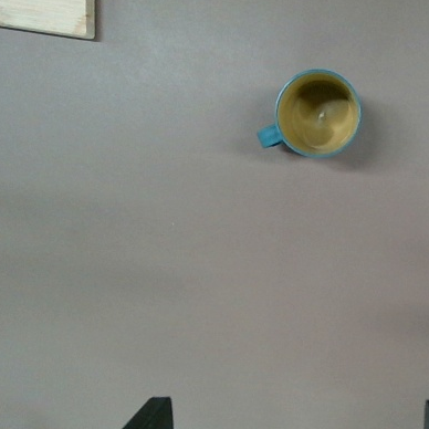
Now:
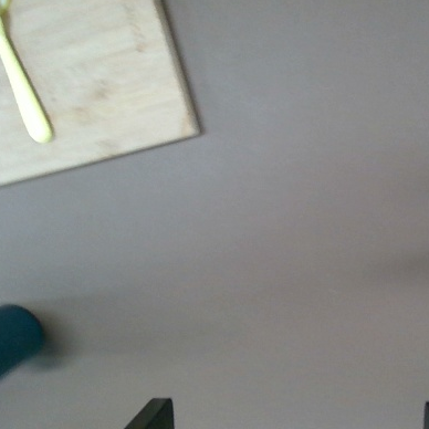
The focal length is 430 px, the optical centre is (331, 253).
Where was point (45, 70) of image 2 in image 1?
out of view
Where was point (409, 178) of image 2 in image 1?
[264, 149]
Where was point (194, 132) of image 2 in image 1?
[88, 34]
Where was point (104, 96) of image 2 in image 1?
out of view
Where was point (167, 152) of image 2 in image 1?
[59, 43]
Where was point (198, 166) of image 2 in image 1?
[84, 67]
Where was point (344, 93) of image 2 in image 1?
[230, 55]
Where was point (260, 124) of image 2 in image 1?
[150, 52]
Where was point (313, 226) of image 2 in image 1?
[170, 159]
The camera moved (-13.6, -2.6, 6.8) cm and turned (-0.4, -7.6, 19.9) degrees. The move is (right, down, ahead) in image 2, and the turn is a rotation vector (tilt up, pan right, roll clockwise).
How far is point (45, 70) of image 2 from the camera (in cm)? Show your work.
Same point in image 1: out of view, so can't triangulate
Estimated depth ≈ 43.6 cm
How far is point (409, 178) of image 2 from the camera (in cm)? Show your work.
Same point in image 1: (264, 149)
Lens distortion: small
Without the rotation = (264, 149) rotated by (0.4, 7.6, -19.9) degrees = (289, 167)
Disparity in x = 289 - 409 = -120 px
Pixels from centre = 289 - 331 = -42 px
Depth = (focal length · move right - pixels from centre · move ahead) / disparity = (430 · (-13.6) - (-42) · 6.8) / (-120) = (-5848 - (-285.6)) / (-120) = -5562.4 / (-120) = 46.4 cm
